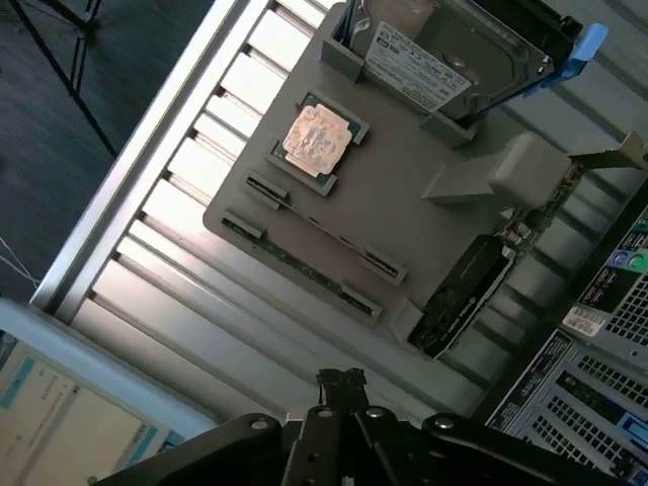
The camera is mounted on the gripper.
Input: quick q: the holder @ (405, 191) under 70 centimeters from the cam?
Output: yes
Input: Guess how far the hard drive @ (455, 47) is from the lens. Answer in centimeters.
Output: about 19.9 centimeters
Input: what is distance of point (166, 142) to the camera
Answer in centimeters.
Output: about 32.2 centimeters
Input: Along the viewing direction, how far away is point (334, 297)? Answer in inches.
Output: about 12.3 inches
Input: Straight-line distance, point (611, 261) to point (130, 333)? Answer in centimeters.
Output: about 40.3 centimeters
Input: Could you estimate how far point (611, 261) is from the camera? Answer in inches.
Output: about 12.6 inches
